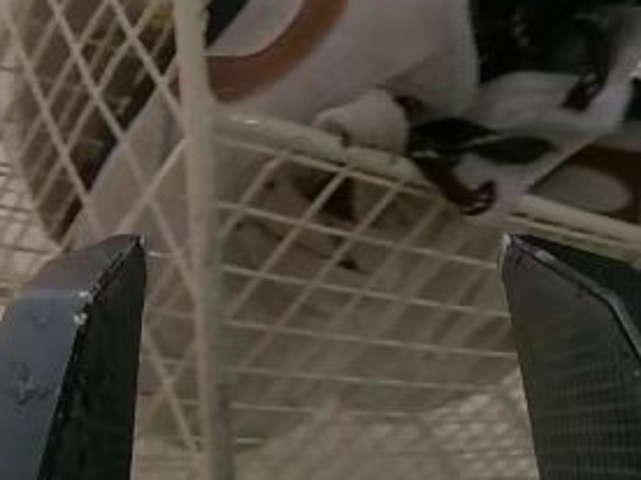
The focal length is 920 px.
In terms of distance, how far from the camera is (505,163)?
0.528 feet

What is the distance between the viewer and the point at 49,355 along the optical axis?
6.9cm

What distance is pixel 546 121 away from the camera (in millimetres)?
159

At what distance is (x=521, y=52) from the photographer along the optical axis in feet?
0.528

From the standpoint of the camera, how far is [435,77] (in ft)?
0.489

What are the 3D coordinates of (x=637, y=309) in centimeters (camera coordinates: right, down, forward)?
(2.6, 0.6, 7.9)

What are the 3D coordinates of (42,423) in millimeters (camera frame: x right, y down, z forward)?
(-20, 13, 64)

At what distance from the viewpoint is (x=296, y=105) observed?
15.2 cm

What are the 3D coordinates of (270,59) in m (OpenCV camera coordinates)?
(-0.009, -0.031, 0.155)

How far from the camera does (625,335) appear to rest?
0.076m

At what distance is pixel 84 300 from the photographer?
7.6cm

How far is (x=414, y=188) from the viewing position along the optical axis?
0.158 metres
